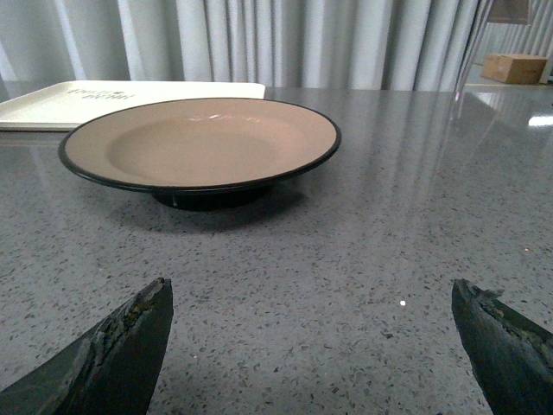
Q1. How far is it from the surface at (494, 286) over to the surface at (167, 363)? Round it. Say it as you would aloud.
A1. seven inches

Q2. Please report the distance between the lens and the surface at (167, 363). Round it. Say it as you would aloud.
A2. six inches

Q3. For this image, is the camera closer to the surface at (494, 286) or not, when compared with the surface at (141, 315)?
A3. nope

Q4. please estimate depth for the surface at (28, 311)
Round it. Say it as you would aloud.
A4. seven inches

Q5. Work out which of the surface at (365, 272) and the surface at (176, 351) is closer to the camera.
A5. the surface at (176, 351)

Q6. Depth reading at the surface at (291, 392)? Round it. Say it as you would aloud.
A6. five inches

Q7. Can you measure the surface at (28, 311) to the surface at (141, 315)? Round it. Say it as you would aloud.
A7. five inches

